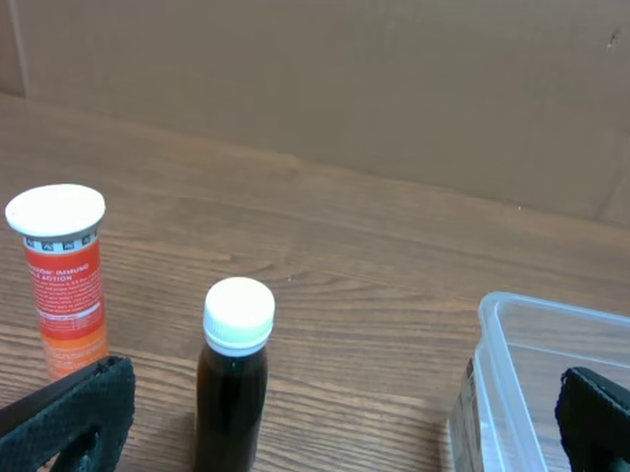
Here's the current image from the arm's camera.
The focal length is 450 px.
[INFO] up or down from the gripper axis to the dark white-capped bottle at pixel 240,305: Down
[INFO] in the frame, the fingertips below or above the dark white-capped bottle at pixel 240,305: Below
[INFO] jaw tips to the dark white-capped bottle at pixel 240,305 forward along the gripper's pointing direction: 8.2 cm
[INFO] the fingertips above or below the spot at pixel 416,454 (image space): Above
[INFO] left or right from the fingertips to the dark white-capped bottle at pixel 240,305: Left
